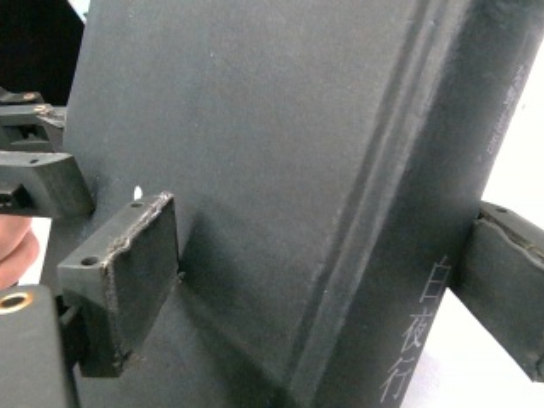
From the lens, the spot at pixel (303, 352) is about 7.1 cm away.
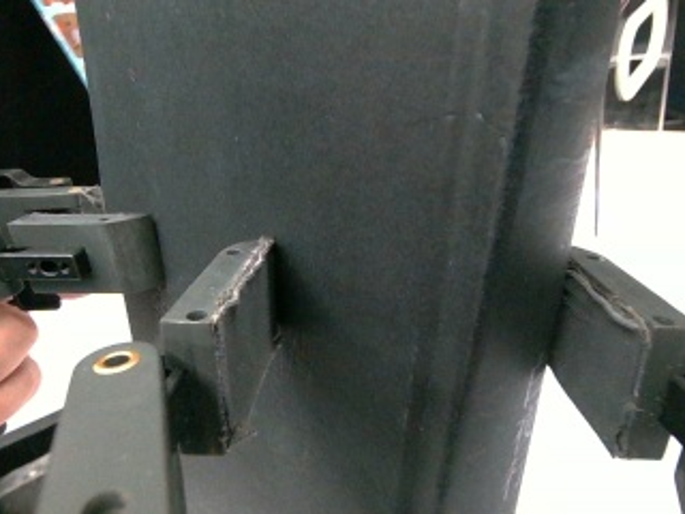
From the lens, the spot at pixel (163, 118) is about 11.4 cm away.
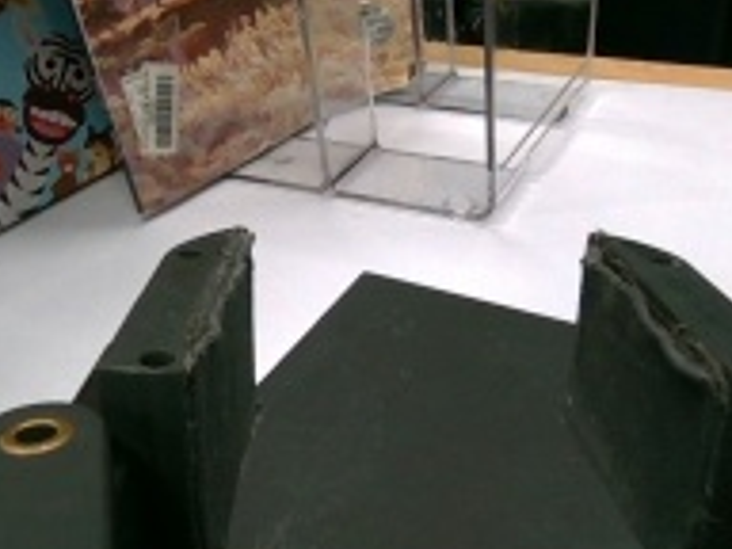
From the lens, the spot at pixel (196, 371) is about 7.6 cm away.
